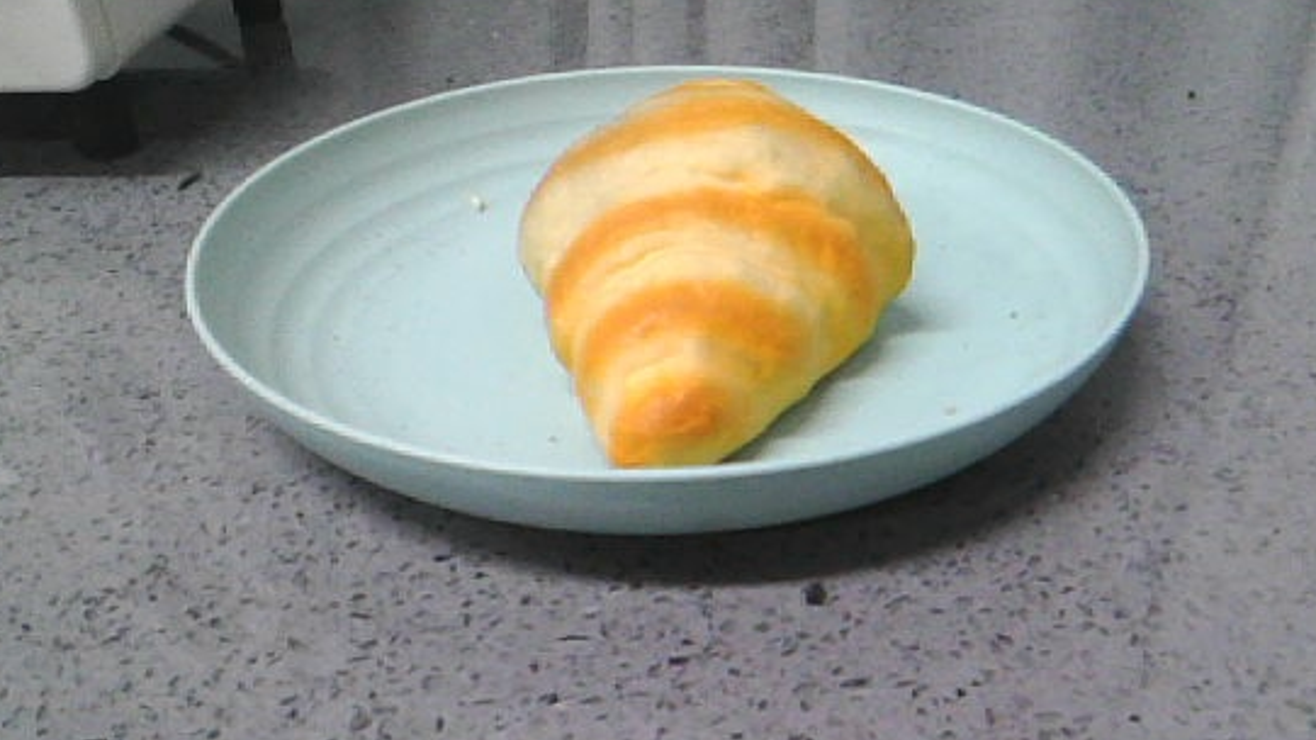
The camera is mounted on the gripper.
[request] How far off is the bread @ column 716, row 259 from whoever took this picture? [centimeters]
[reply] 22.7 cm.
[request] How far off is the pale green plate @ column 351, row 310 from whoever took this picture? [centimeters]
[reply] 27.8 cm.
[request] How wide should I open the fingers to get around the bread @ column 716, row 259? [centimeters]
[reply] 7.7 cm.
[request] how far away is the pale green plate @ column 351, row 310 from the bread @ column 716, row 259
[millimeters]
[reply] 101 mm.
